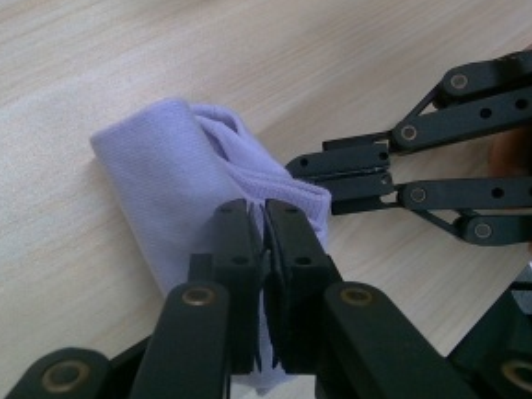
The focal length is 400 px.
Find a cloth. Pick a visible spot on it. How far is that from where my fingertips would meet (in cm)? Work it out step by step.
Where the fingertips would meet: at (251, 234), depth ~ 11.4 cm
Cloth: at (168, 160), depth ~ 9.7 cm
Ahead = object depth - fingertip depth = 9.7 - 11.4 = -1.7 cm
Right of the fingertips ~ -2.1 cm
Down from the fingertips ~ -1.9 cm
Straight-line distance = sqrt(ahead**2 + right**2 + down**2) = sqrt((-1.7)**2 + (-2.1)**2 + (-1.9)**2) = 3.3 cm
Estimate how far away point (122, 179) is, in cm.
10.2
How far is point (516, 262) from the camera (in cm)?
21.9
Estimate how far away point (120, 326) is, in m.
0.14
